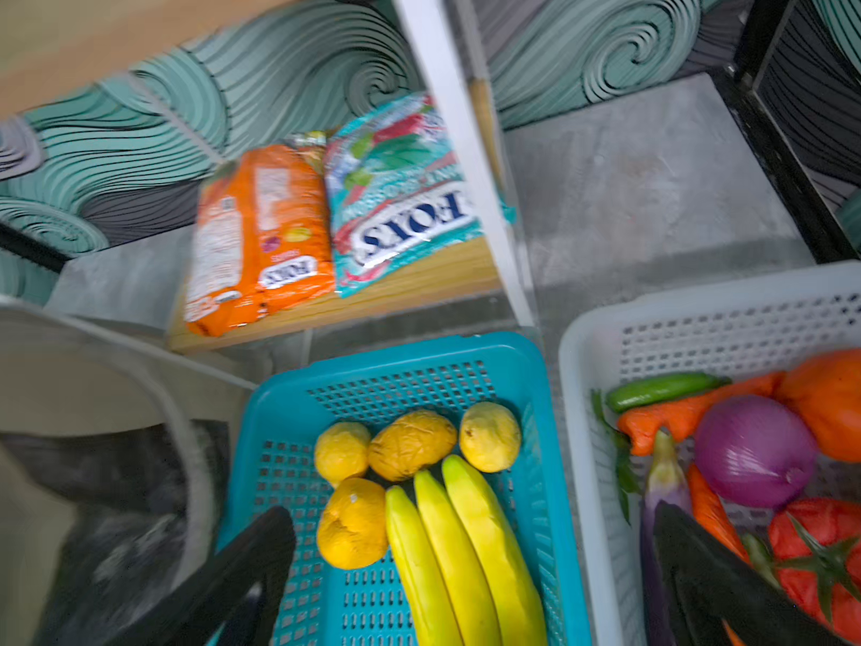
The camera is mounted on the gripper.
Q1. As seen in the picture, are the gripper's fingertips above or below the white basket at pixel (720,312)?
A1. The gripper's fingertips appear below the white basket at pixel (720,312) in the picture.

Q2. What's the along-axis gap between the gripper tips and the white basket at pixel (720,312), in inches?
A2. For the fingertips to be even with the white basket at pixel (720,312), the arm must advance 6.6 inches.

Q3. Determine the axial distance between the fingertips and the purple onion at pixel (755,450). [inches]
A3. Counting only the direction the gripper points, the purple onion at pixel (755,450) is ahead of the jaw tips by 4.6 inches.

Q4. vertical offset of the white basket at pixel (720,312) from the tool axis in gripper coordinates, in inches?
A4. The gripper's vertical error to the white basket at pixel (720,312), expressed in its own frame, is 1.0 inches down.

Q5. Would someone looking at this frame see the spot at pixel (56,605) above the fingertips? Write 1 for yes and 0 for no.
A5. 0.

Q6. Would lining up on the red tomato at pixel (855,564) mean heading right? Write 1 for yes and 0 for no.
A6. 1

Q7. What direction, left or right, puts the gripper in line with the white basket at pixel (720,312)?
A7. Relative to the gripper, the white basket at pixel (720,312) is on the right.

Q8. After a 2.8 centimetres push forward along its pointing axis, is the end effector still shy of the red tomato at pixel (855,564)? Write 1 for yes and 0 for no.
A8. 1

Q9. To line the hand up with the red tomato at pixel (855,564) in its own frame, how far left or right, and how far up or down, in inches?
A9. To center the red tomato at pixel (855,564) on the tool axis, the gripper moves 8.7 inches right and 4.8 inches down.

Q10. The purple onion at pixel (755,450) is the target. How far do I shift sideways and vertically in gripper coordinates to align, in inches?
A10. In the gripper's frame, pointing the fingers straight at the purple onion at pixel (755,450) calls for a shift of 7.7 inches right and 3.8 inches down.

